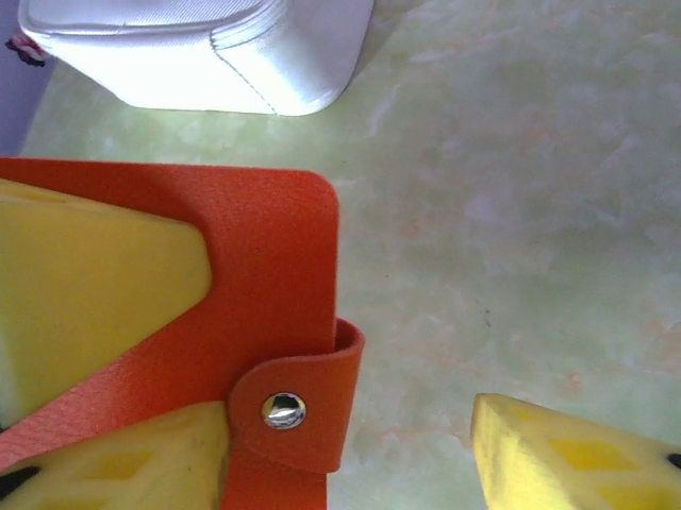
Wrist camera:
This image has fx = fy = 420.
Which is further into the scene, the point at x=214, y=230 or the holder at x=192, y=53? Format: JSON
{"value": "holder at x=192, y=53"}
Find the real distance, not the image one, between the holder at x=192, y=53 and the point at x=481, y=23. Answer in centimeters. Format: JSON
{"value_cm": 18.8}
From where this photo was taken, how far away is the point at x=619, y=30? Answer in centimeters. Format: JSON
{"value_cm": 24.0}
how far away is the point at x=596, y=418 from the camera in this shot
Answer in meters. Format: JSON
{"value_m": 0.206}
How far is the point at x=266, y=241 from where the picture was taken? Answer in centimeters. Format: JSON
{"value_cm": 8.6}
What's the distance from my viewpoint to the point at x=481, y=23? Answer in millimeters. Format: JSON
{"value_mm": 273}
